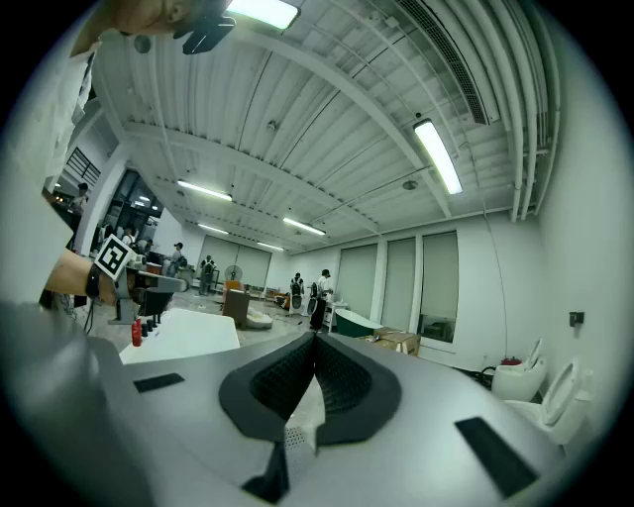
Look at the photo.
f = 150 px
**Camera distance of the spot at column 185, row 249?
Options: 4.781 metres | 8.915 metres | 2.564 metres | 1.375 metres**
4.781 metres

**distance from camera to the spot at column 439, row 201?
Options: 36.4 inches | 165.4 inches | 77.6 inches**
77.6 inches

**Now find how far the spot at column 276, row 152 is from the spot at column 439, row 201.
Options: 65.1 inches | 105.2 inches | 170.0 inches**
105.2 inches

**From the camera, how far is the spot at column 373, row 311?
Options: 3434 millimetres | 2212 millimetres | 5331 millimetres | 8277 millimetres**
3434 millimetres

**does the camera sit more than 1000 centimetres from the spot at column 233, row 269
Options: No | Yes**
No

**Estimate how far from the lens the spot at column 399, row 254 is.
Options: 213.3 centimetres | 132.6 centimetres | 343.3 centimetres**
343.3 centimetres

